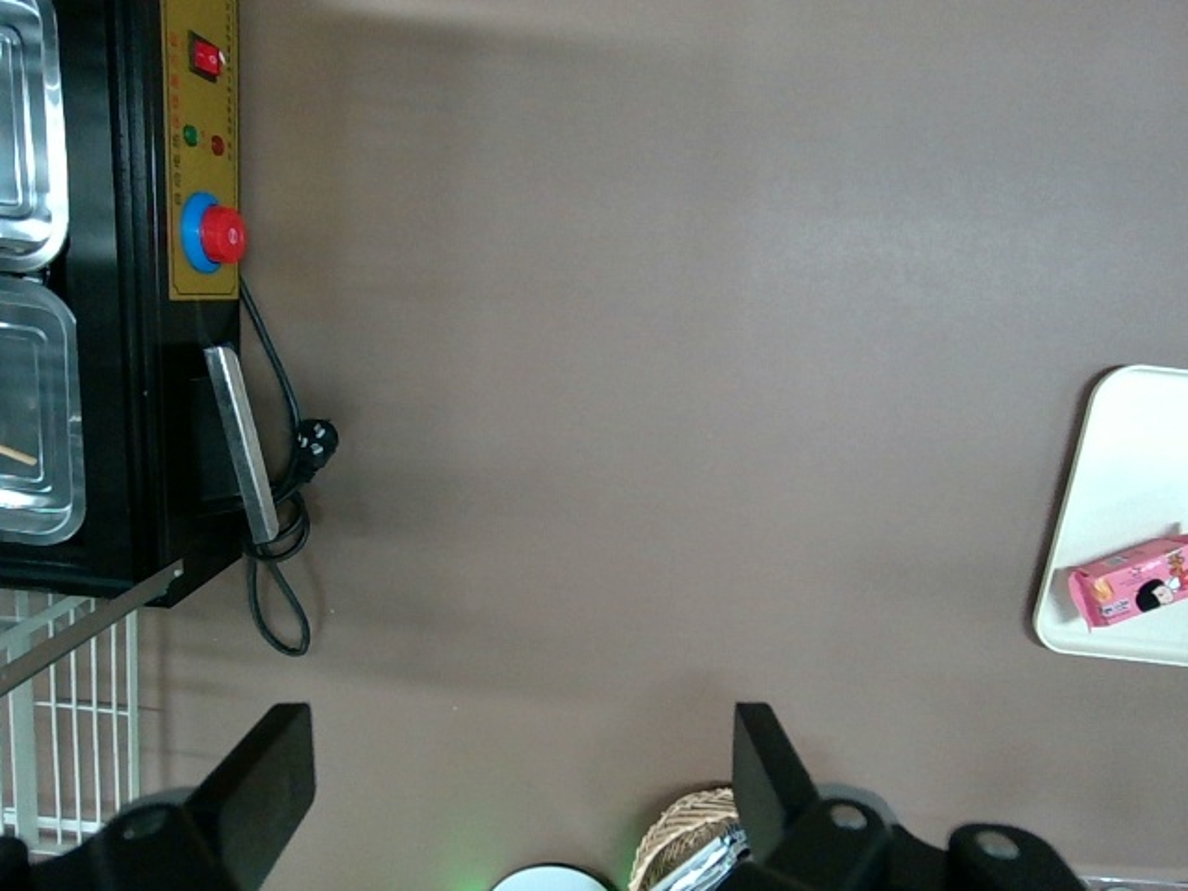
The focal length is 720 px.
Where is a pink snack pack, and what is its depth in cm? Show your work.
Location: (1136, 580)
Edge pixels: (1124, 551), (1145, 611)
Size in the image = sqrt((1145 - 1124)^2 + (611 - 551)^2) = 64 px
Actual size: about 5.0 cm
Depth = focal length * actual size / size in the image = 720 * 5.0 / 64 = 56.2 cm
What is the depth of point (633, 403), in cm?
61.0
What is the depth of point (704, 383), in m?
0.604
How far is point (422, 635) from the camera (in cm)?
66.1
